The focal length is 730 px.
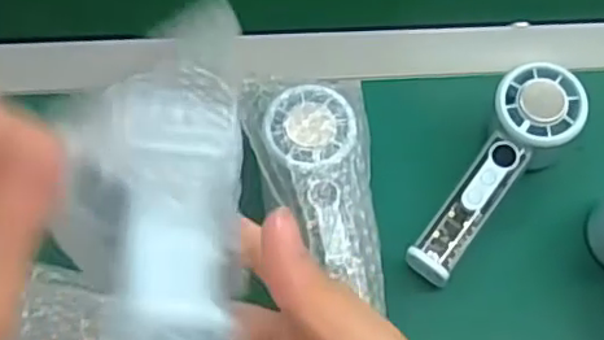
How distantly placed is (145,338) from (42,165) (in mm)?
66

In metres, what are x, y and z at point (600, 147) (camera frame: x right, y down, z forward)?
(0.212, -0.016, 0.498)

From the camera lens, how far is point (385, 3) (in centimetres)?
64.4

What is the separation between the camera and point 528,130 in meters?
0.443

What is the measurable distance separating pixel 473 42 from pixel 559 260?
17.3 centimetres

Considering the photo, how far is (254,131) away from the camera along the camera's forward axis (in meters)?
0.447

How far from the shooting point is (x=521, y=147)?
0.446 metres

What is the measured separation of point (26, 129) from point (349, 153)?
0.223 meters

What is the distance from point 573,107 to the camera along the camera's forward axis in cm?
44.4

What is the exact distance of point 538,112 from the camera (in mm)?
443

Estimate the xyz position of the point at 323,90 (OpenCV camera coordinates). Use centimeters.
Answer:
(1.4, -5.0, 45.3)

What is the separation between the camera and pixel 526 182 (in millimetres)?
501

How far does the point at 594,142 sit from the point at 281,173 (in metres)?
0.228

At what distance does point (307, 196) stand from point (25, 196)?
0.670 feet

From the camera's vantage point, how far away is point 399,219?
51.6cm

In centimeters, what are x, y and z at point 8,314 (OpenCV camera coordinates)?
(-9.3, 4.5, 25.1)

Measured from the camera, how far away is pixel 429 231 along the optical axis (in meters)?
0.448

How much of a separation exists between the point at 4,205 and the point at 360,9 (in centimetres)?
45.4
